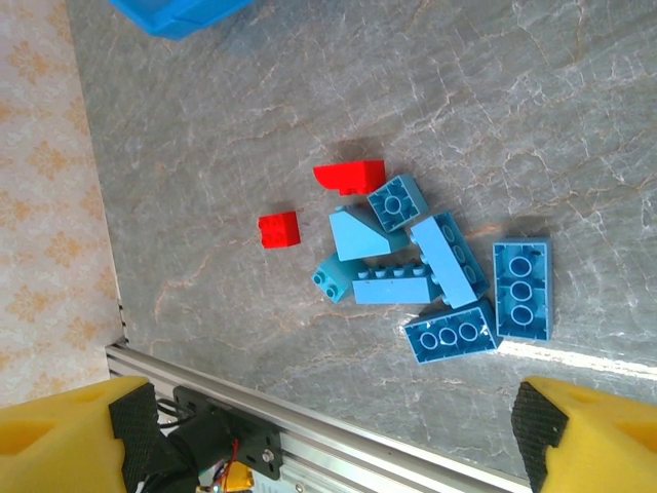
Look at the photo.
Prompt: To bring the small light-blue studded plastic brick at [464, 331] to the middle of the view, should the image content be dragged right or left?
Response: left

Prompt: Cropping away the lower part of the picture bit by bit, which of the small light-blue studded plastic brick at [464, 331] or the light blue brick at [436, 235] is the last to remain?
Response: the light blue brick

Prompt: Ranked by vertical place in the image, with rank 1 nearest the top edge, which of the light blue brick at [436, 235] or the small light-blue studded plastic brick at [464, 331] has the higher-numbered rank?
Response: the small light-blue studded plastic brick

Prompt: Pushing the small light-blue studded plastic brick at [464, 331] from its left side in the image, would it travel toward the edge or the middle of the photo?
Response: the edge

